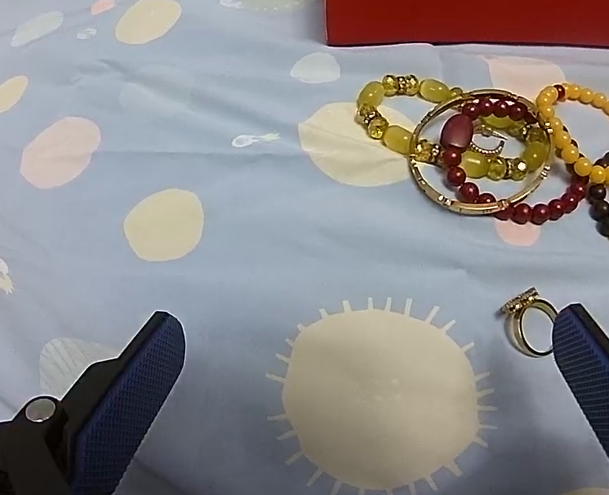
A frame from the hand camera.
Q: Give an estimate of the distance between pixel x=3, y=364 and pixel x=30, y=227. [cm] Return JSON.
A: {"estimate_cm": 6.4}
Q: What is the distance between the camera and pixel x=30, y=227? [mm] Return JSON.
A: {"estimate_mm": 179}
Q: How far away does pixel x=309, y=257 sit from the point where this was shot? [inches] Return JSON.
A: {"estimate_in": 6.4}
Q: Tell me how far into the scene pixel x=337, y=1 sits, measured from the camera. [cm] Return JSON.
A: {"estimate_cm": 19.2}
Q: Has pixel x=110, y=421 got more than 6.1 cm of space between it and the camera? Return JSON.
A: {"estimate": true}
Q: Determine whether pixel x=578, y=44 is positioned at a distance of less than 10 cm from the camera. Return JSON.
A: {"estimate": false}
